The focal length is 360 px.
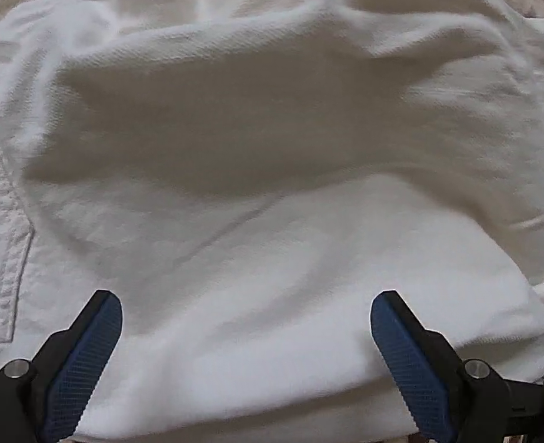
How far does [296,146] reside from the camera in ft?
0.468

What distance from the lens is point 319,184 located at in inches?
6.00

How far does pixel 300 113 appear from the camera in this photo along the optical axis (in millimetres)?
135

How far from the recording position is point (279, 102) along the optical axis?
13.1 cm
